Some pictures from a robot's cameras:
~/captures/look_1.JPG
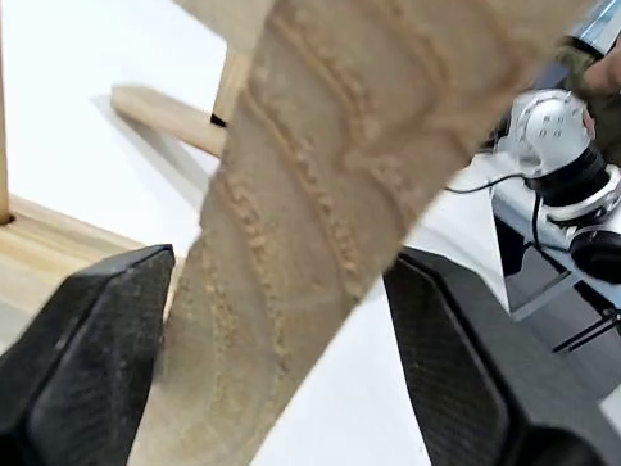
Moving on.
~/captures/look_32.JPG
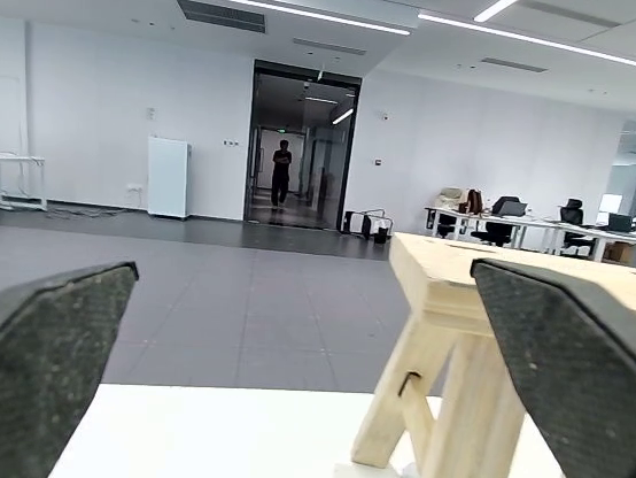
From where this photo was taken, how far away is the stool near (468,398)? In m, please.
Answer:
0.164
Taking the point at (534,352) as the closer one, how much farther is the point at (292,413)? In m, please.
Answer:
0.337
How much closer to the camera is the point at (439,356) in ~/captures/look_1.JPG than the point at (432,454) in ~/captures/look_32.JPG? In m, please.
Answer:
0.110
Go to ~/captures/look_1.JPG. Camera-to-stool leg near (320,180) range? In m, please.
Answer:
0.061
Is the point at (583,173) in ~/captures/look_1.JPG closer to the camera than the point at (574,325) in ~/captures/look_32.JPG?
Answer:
No.
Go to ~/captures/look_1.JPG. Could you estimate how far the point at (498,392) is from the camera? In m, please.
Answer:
0.056
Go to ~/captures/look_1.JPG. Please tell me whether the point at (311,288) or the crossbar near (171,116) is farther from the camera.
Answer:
crossbar near (171,116)
